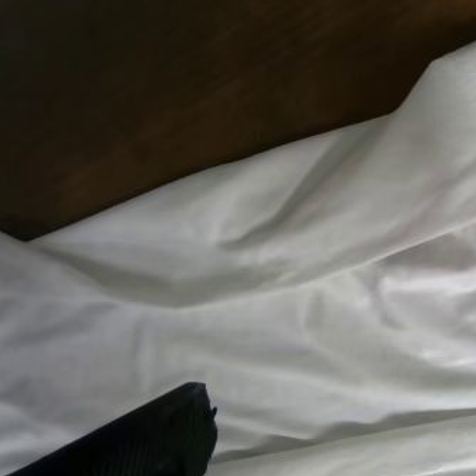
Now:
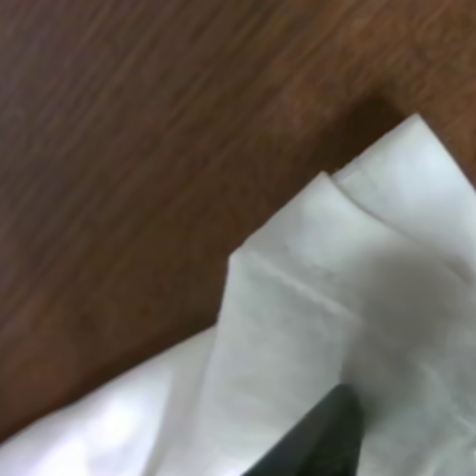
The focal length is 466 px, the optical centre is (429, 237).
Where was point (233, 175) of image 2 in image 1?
[408, 31]
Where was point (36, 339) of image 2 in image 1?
[222, 114]
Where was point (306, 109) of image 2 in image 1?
[467, 2]
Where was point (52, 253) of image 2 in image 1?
[259, 56]
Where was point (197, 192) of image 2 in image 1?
[381, 36]
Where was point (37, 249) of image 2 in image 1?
[249, 51]
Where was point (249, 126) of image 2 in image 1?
[428, 4]
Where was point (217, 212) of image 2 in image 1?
[390, 51]
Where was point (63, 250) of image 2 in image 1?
[269, 56]
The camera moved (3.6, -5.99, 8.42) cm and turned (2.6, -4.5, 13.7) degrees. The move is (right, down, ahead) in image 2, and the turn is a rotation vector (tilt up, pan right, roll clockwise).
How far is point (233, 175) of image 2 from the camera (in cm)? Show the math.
Same point in image 1: (408, 31)
Lens distortion: small
Corrected for the turn = (408, 31) rotated by (-2.6, 4.5, -13.7) degrees = (400, 63)
Disparity in x = 400 - 233 = 167 px
Pixels from centre = 400 - 429 = -29 px
Depth = (focal length * move right - pixels from centre * move ahead) / disparity = (466 * 3.6 - (-29) * 8.42) / 167 = (1677.6 - (-244.18)) / 167 = 1921.78 / 167 = 11.5 cm
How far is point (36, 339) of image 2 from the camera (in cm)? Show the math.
Same point in image 1: (222, 114)
Lens distortion: too large to triangulate
Estimated depth ~ 15.1 cm
